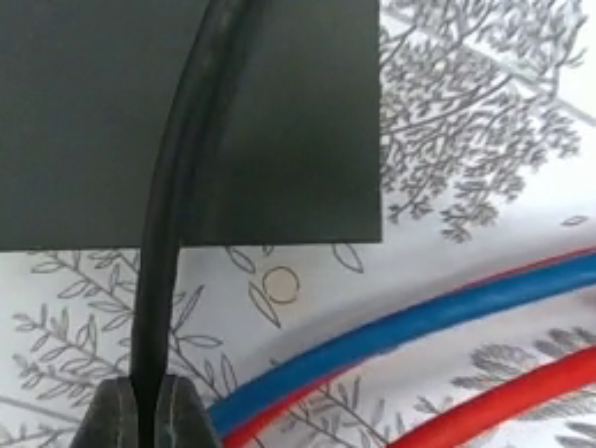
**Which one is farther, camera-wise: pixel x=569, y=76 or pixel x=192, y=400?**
It's pixel x=569, y=76.

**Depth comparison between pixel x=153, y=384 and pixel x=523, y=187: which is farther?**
Pixel x=523, y=187 is the farther one.

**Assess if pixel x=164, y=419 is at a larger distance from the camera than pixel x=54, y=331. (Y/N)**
N

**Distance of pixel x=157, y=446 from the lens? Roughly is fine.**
Around 110 millimeters.

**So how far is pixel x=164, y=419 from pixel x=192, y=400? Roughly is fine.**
roughly 8 millimeters

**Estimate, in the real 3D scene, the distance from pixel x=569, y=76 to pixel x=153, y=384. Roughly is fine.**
The distance is about 98 millimeters.

